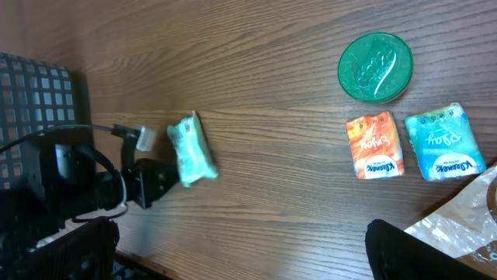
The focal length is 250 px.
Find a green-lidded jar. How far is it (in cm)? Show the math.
Pixel: (377, 61)
Edges: (375, 33), (375, 103)
Apparent span = 103 - 33 = 70 px
Real span ~ 6.5 cm
Depth = focal length * real span / apparent span = 250 * 6.5 / 70 = 23.2 cm
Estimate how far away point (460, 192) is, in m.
0.254
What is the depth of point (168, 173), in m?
0.442
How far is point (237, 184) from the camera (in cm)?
43.5
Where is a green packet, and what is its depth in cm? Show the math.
Pixel: (197, 167)
Edges: (179, 122), (200, 178)
Apparent span = sqrt((200 - 179)**2 + (178 - 122)**2) = 60 px
Real span ~ 10.8 cm
Depth = focal length * real span / apparent span = 250 * 10.8 / 60 = 45.0 cm
